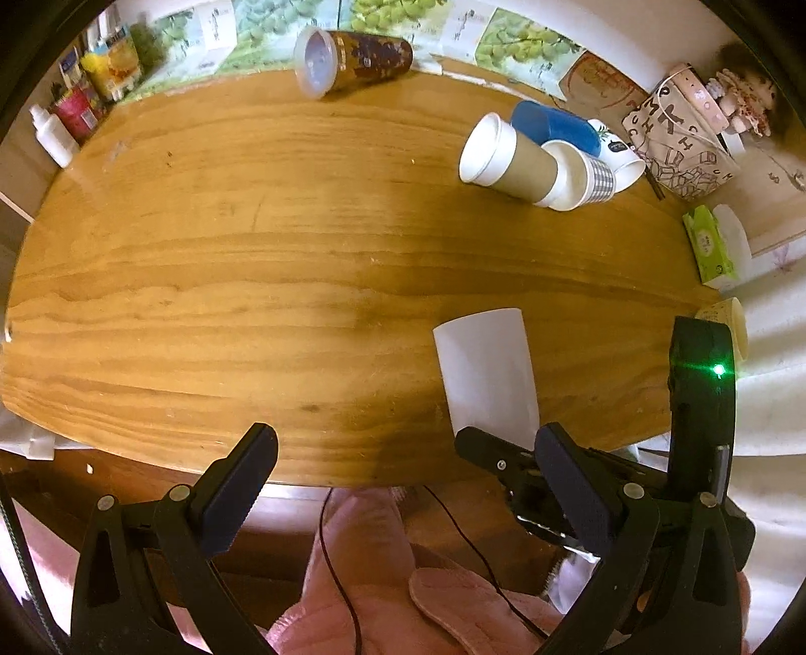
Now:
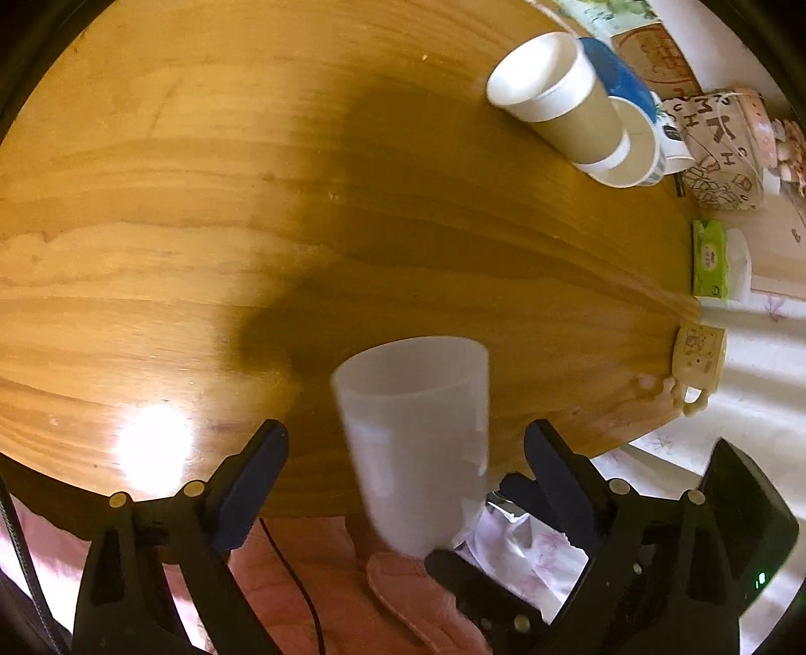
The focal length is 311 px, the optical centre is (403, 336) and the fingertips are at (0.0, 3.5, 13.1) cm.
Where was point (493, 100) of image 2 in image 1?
[464, 178]
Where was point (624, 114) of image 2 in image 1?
[558, 152]
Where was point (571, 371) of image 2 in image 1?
[579, 361]
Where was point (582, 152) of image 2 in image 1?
[531, 194]
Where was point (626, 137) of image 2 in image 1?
[562, 169]
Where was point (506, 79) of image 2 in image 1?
[468, 161]
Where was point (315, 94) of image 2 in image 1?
[352, 199]
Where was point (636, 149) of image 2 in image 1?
[573, 176]
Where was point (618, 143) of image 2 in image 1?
[556, 177]
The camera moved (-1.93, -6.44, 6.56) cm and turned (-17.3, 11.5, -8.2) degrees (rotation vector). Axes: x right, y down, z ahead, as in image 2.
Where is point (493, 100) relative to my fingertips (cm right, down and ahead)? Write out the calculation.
Same point in image 1: (464, 178)
Lens distortion: too large to triangulate
Depth ~ 13.7 cm
Right of the camera ~ 5.3 cm
Down from the camera ~ -13.9 cm
From the fingertips = (right, down, depth) - fingertips = (5.3, -13.9, 13.7) - (0.0, 3.5, 13.1) = (5.3, -17.4, 0.6) cm
Between the fingers? no
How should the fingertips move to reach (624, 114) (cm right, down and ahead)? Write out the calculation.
Same point in image 1: (558, 152)
Lens distortion: too large to triangulate
Depth ~ 12.7 cm
Right of the camera ~ 14.9 cm
Down from the camera ~ -15.0 cm
From the fingertips = (right, down, depth) - fingertips = (14.9, -15.0, 12.7) - (0.0, 3.5, 13.1) = (14.9, -18.5, -0.4) cm
Between the fingers? no
